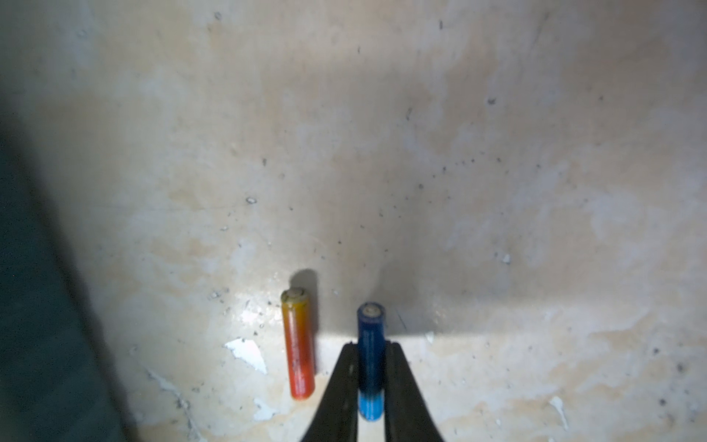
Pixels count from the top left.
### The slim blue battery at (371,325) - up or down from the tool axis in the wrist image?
up

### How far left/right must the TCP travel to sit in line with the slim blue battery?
0.3 cm right

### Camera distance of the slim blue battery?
8.5 cm

